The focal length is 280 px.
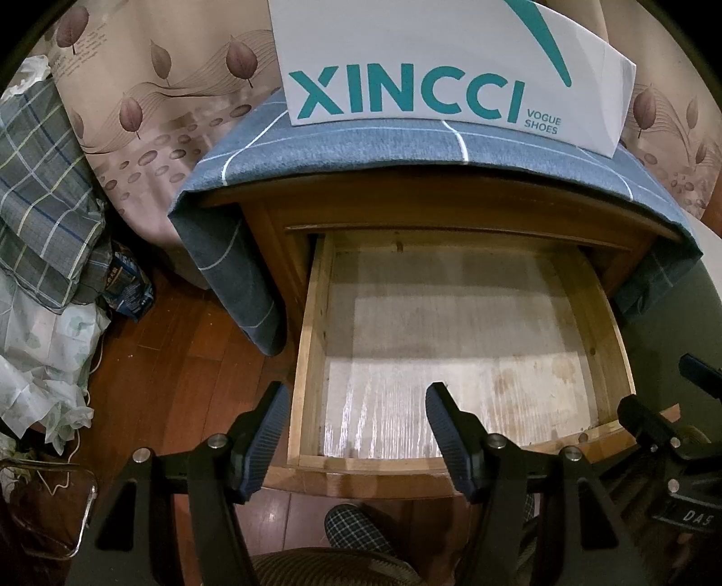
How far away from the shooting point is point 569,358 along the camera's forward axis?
0.902ft

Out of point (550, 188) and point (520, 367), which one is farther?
point (520, 367)

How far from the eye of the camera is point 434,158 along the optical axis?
11.6 centimetres

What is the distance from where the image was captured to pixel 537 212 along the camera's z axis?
186 millimetres

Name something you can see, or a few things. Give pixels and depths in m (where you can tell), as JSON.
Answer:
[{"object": "box", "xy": [433, 72]}, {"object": "cloth", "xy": [361, 144], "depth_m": 0.122}]

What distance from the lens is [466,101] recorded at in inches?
5.55

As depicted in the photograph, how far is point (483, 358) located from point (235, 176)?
296 millimetres

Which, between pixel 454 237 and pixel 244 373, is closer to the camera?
pixel 454 237

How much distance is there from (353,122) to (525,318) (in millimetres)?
306

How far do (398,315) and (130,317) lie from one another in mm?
896

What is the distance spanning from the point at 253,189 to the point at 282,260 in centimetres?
11.1

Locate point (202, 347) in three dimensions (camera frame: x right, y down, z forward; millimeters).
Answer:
(-394, 98, 629)

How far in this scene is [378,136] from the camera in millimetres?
124

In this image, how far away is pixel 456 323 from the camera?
31.6cm

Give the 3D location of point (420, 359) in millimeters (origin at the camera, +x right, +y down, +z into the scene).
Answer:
(70, 55, 296)

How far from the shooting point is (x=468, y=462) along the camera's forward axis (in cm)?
6.7

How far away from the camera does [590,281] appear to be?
26.3 centimetres

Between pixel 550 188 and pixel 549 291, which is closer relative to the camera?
pixel 550 188
